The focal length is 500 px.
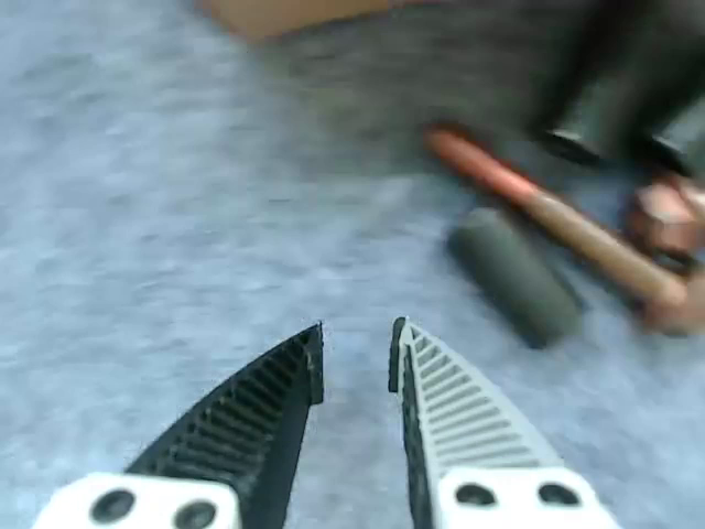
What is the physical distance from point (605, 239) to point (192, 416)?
11.0cm

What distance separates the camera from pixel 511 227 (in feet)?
0.446

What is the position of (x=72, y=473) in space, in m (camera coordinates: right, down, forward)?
(-0.089, 0.067, 0.158)

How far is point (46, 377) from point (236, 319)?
64mm

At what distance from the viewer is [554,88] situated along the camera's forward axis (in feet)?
0.437

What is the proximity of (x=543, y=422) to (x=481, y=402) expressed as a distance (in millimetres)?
59

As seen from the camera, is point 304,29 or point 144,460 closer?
point 144,460

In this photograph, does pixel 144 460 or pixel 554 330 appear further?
pixel 554 330

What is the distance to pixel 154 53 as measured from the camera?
14.4 centimetres

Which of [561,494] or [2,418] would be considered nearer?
[561,494]

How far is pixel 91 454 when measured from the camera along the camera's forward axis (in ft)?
0.511

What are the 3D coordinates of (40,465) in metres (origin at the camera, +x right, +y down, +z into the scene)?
(-0.100, 0.065, 0.158)

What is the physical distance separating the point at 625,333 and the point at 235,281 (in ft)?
0.362

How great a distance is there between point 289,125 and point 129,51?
2.04 inches

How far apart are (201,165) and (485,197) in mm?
81

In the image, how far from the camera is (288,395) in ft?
0.351

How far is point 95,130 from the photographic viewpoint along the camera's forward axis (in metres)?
0.147

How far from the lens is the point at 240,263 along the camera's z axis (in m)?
0.144

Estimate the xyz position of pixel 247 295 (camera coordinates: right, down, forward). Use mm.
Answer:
(-31, 10, 145)

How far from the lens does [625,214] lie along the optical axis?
0.447ft

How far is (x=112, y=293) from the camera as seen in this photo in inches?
5.87
